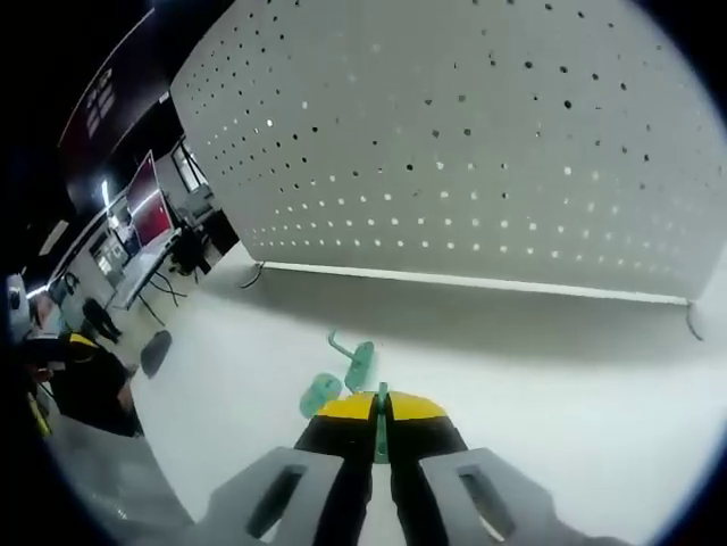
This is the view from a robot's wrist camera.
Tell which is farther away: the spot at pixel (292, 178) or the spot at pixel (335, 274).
spot at pixel (335, 274)
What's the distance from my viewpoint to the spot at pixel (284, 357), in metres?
0.236
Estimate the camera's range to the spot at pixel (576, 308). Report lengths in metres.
0.177
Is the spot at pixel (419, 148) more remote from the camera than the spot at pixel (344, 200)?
No
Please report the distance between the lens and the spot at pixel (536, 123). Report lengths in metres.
0.110
